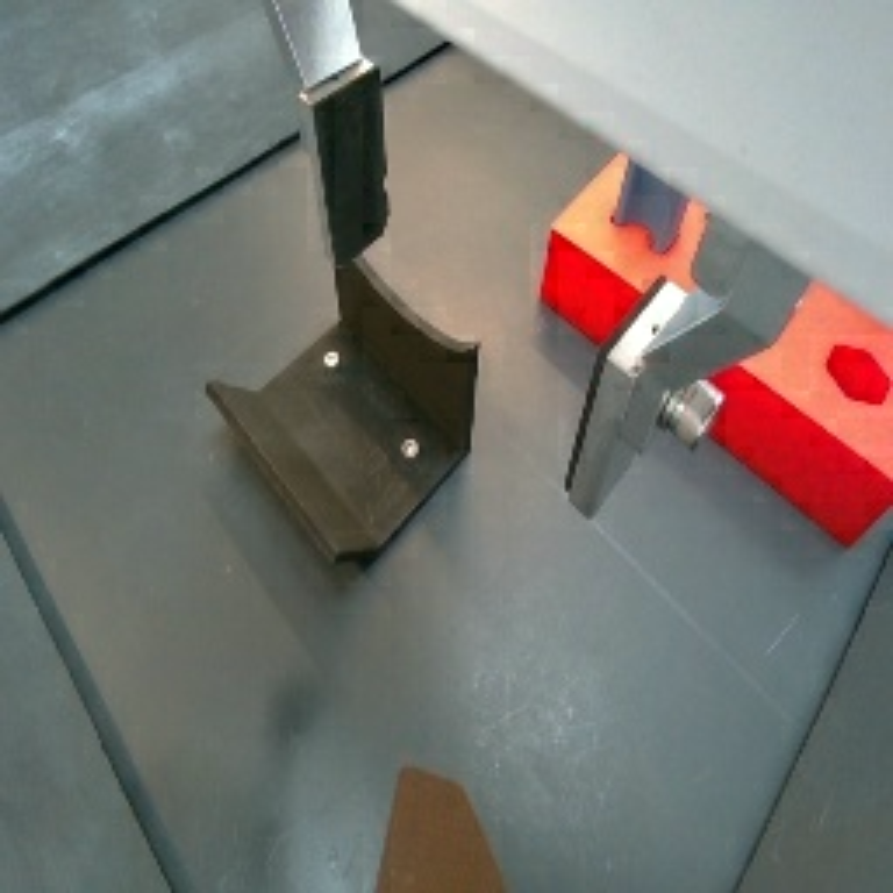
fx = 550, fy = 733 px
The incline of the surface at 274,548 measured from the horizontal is 0°.
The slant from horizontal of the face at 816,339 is 0°.
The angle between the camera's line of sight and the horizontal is 55°.
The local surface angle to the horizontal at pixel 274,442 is 50°.
